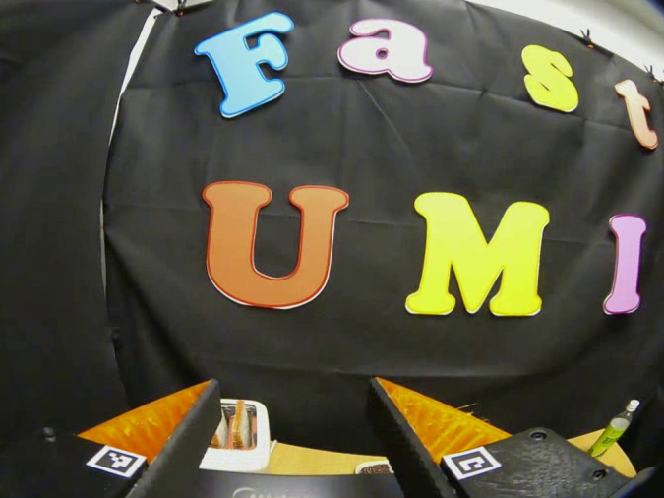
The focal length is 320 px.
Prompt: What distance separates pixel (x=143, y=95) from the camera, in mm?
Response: 616

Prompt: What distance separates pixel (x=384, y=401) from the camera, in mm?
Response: 125

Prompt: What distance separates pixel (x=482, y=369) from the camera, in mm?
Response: 638

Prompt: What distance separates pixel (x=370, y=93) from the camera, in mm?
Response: 631

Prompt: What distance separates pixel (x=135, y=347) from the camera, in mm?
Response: 654

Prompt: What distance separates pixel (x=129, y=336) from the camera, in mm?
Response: 649

